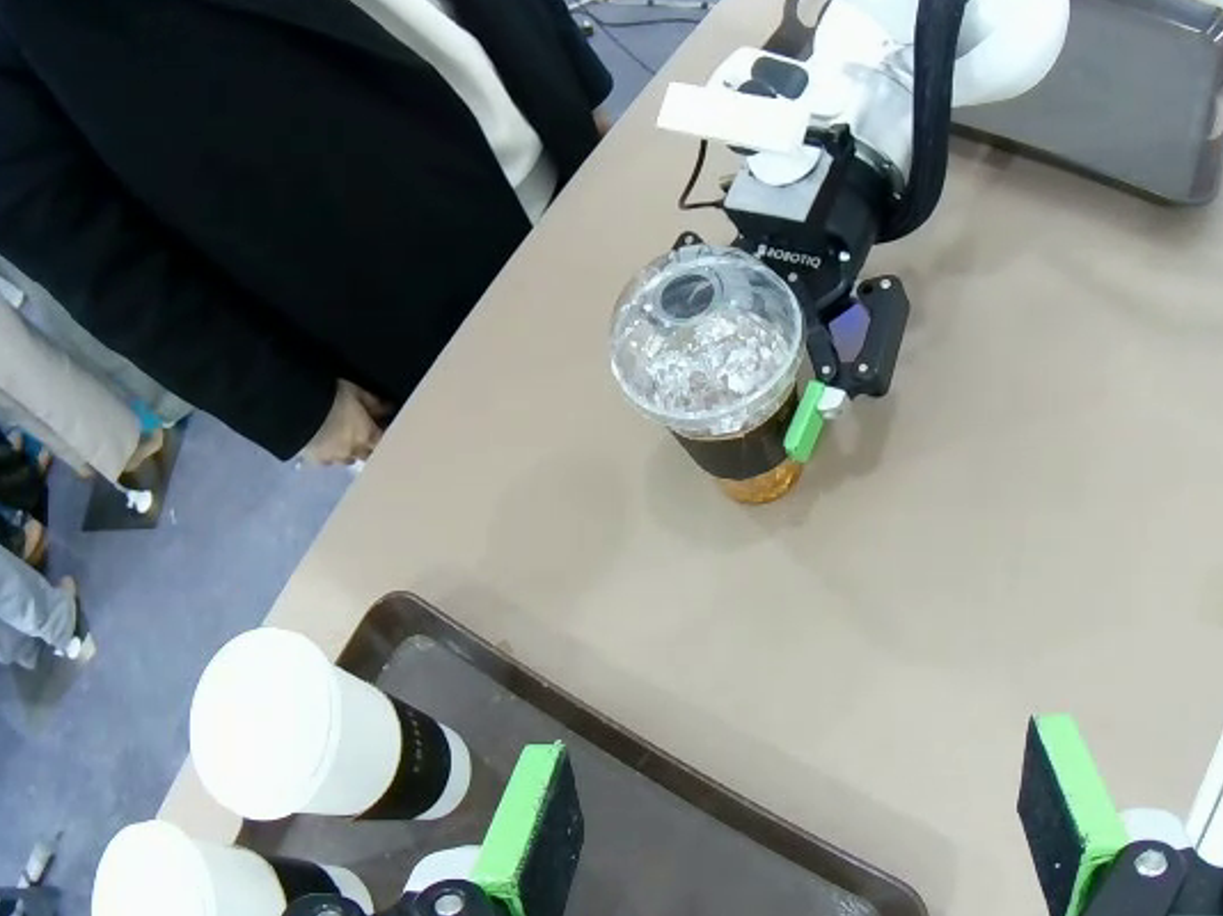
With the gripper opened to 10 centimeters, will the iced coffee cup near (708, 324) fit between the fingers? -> yep
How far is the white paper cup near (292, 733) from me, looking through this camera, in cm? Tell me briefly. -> 32.8 centimeters from the camera.
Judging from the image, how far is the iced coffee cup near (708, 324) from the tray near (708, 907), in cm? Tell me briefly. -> roughly 30.5 centimeters
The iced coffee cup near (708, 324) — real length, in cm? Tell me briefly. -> Maybe 11.6 centimeters.
